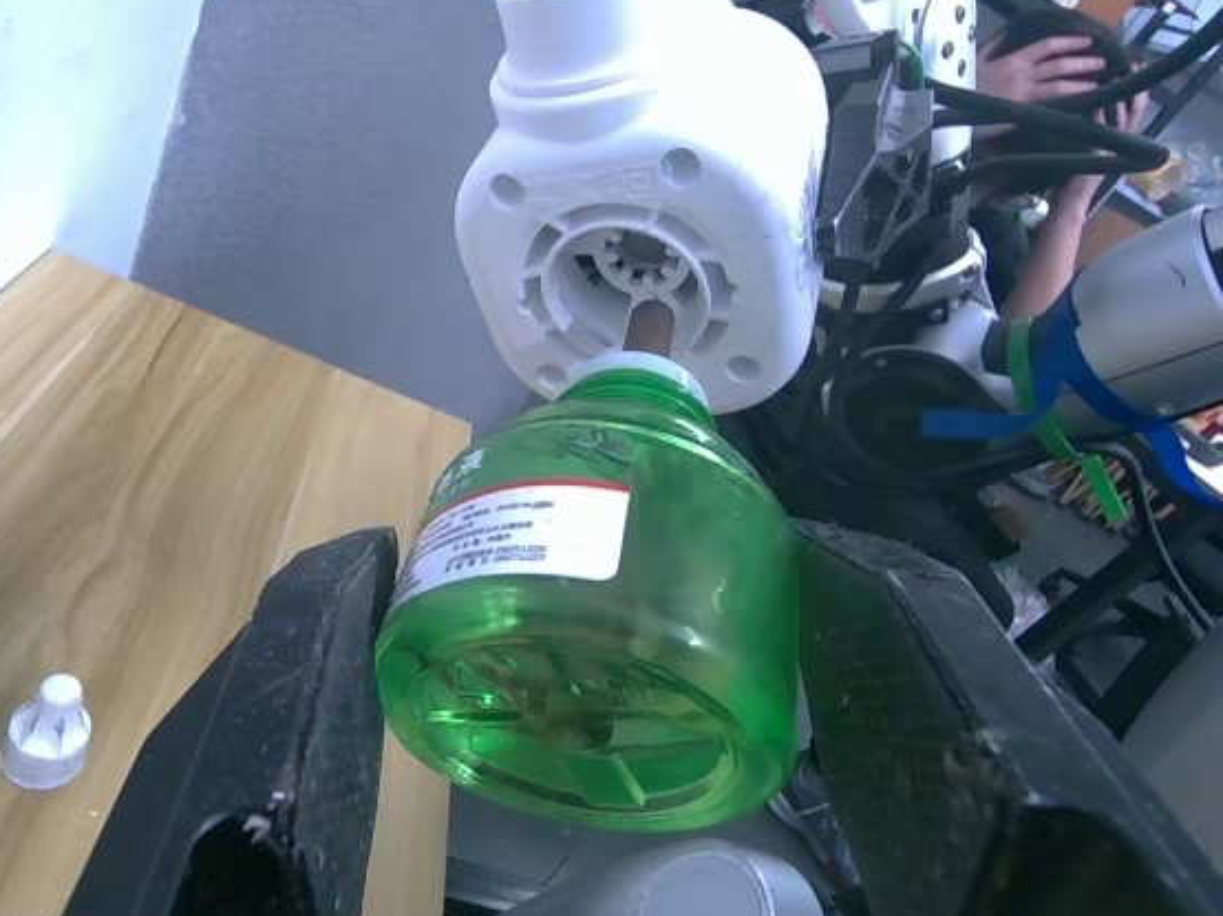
Using pixel coordinates with the origin at the top-left corner, does the green liquid bottle at (588, 656) have a smaller x value than the small white cap at (47, 729)? Format: JSON
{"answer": "no"}
Would a student be correct in claiming the camera is closer to the small white cap at (47, 729) than to the green liquid bottle at (588, 656)? Format: JSON
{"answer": "no"}
Where should a highlight box go to cover the small white cap at (47, 729), right or left? Format: JSON
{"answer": "left"}
